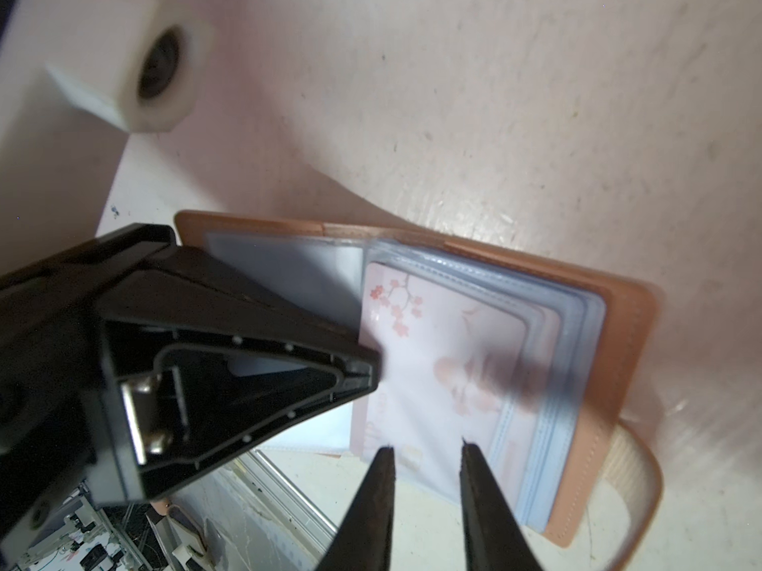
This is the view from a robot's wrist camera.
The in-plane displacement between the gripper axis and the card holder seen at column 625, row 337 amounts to two inches to the right and one inch up.
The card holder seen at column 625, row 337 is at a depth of four inches.
